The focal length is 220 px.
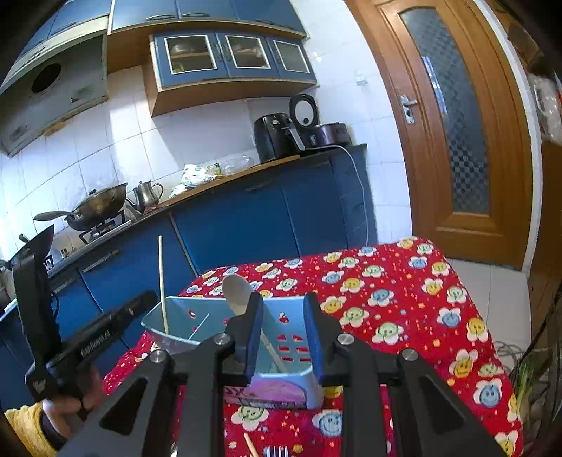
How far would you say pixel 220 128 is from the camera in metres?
1.177

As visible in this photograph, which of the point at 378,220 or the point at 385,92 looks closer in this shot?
the point at 385,92

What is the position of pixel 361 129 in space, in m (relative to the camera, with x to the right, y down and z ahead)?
(0.535, -0.764, 1.221)

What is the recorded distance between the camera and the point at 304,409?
0.568 feet

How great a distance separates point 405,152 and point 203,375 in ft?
4.570

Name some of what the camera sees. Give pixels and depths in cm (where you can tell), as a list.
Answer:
- white spoon (239, 292): 19.5 cm
- fork (278, 452)
- blue caddy (212, 319): 23.1 cm
- thin pale chopstick (161, 281): 23.7 cm
- red flowered cloth (404, 299): 26.7 cm

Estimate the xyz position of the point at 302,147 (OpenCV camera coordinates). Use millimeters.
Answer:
(113, -517, 1064)

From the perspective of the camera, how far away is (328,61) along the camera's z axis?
107.7cm

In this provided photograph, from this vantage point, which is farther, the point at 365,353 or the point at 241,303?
the point at 241,303

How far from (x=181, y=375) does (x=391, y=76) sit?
1.462 metres

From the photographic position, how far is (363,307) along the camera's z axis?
283 mm

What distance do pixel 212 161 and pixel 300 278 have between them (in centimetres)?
106.3

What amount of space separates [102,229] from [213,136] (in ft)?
2.782

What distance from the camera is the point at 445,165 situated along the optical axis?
0.898 m

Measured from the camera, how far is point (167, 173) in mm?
1030

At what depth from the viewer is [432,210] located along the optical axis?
3.538ft

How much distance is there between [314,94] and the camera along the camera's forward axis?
1320 mm
